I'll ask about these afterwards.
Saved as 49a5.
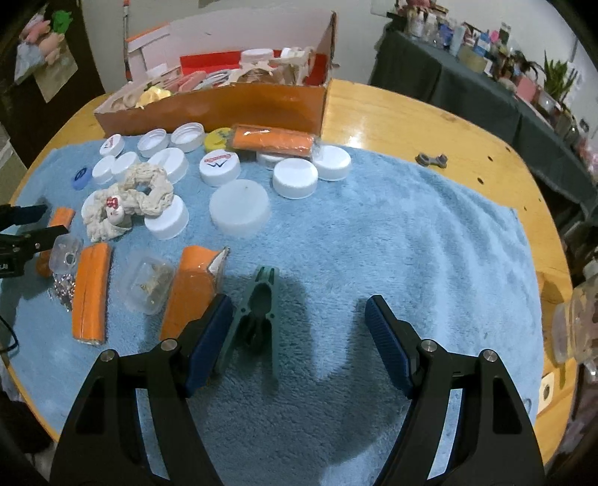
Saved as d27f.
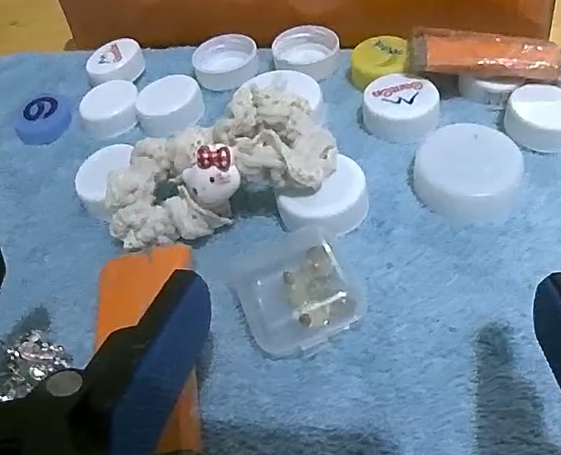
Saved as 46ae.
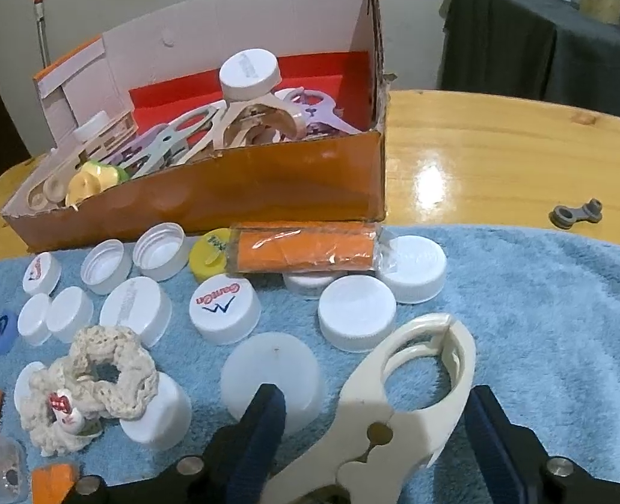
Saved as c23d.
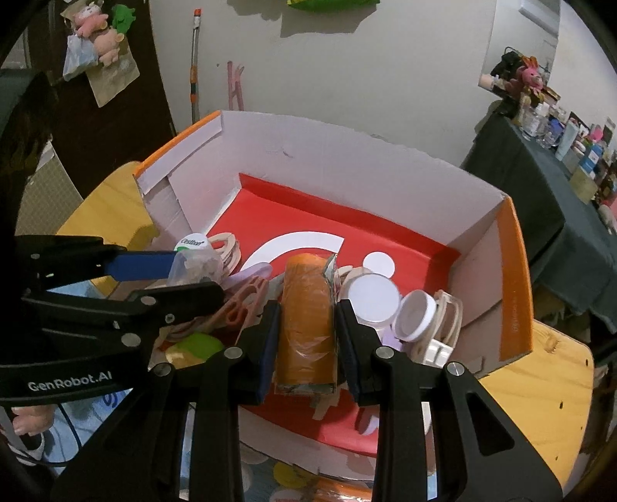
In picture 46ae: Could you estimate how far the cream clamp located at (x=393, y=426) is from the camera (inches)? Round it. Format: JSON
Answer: {"answer_in": 4}
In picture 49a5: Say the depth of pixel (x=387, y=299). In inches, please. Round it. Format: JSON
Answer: {"answer_in": 5}
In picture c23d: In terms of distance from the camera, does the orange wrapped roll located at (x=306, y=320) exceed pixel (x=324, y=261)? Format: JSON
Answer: {"answer": false}
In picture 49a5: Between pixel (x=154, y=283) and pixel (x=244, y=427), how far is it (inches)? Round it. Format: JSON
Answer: {"answer_in": 4}
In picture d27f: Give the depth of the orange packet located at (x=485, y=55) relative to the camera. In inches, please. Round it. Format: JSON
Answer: {"answer_in": 7}
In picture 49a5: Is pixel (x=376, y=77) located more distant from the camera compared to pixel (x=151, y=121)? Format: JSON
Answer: {"answer": true}
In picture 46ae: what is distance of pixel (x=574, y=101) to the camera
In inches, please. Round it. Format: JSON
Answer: {"answer_in": 17}
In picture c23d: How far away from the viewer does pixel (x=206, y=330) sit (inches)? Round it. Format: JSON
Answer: {"answer_in": 6}
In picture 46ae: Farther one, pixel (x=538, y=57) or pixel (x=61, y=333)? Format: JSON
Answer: {"answer": "pixel (x=538, y=57)"}
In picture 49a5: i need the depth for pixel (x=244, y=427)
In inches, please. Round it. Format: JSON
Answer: {"answer_in": 3}
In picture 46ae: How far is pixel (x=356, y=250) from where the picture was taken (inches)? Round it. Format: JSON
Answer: {"answer_in": 6}
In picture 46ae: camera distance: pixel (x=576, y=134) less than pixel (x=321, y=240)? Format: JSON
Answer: {"answer": false}
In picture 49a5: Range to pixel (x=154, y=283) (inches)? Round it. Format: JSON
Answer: {"answer_in": 4}
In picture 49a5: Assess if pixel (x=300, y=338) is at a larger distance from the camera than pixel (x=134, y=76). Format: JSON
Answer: {"answer": false}
